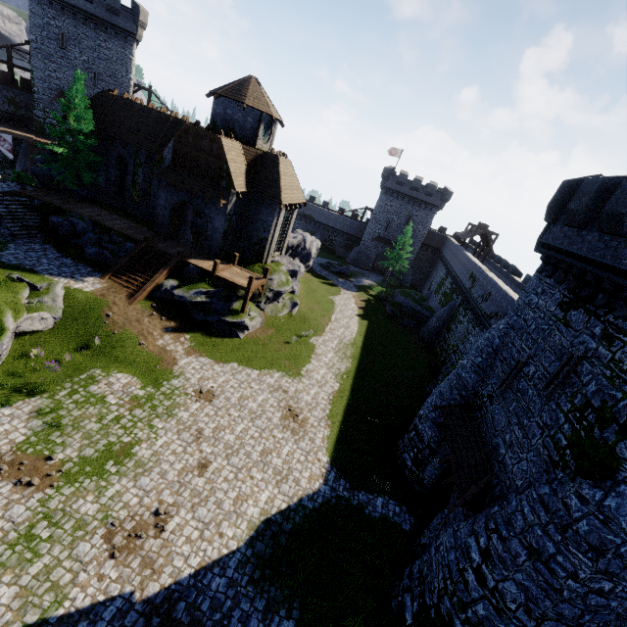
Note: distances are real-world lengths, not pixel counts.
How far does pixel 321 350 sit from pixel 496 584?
19.1 meters

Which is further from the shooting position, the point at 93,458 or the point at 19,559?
the point at 93,458

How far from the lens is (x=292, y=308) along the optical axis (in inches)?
1184

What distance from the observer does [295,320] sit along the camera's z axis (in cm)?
3002

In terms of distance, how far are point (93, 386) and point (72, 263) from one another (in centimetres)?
1111

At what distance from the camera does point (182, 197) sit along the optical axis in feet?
82.9

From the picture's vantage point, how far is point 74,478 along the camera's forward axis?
1240 cm

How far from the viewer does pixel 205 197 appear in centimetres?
2477

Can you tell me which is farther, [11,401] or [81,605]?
[11,401]

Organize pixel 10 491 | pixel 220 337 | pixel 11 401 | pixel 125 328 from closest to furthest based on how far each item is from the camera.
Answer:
pixel 10 491 < pixel 11 401 < pixel 125 328 < pixel 220 337

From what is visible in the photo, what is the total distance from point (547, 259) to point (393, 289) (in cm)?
3778

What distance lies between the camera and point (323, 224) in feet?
201

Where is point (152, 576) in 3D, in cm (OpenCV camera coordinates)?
(-546, 891, 1062)

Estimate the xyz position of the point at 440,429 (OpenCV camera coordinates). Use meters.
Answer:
(6.97, 6.38, 17.23)

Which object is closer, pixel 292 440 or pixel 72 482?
pixel 72 482

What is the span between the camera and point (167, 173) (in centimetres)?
2434

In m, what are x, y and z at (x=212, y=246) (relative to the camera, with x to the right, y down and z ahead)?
(-8.42, -5.57, 26.03)

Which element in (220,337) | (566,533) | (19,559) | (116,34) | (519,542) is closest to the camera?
(566,533)

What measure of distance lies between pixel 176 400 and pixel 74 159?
24720mm

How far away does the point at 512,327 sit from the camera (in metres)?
15.0

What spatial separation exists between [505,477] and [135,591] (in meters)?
13.0

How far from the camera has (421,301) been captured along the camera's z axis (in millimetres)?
40531

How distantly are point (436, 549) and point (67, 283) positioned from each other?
81.4 feet
